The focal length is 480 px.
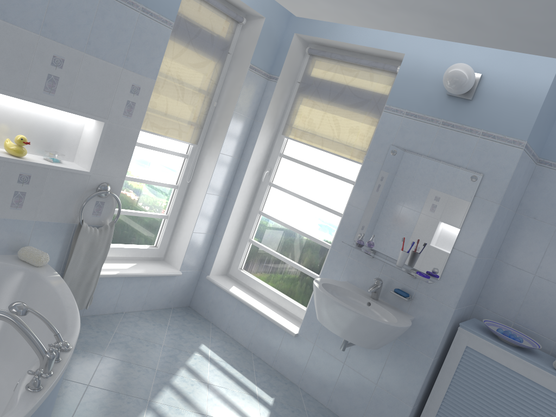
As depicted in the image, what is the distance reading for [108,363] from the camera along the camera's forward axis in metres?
2.87

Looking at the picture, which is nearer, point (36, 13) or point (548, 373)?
point (36, 13)

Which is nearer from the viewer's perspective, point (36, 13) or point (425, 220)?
point (36, 13)

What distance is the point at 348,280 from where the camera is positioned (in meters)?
3.27

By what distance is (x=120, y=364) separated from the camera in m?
2.90

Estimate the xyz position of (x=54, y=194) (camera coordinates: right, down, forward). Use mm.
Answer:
(-1314, -84, 2825)

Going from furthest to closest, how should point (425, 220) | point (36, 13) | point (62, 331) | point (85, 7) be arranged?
point (425, 220) → point (85, 7) → point (36, 13) → point (62, 331)

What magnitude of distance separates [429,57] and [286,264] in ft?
6.00

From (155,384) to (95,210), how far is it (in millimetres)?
1141

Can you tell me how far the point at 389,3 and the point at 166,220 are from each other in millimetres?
2329

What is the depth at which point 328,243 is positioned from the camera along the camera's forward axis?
3627 millimetres

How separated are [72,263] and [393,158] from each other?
84.9 inches

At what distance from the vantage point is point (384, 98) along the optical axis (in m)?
3.44

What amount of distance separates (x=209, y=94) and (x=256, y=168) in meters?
0.70

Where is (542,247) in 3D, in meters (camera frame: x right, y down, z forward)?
(1.68, 0.25, 3.06)

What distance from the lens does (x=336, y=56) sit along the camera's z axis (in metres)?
3.65

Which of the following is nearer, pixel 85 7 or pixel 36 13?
pixel 36 13

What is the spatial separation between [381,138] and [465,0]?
1259mm

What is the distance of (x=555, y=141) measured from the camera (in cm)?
308

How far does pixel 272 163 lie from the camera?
13.1 feet

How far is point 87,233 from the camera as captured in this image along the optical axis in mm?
3010

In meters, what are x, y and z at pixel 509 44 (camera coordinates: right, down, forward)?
(1.13, -0.80, 2.35)

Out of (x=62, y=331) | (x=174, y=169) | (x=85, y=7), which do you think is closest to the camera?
(x=62, y=331)
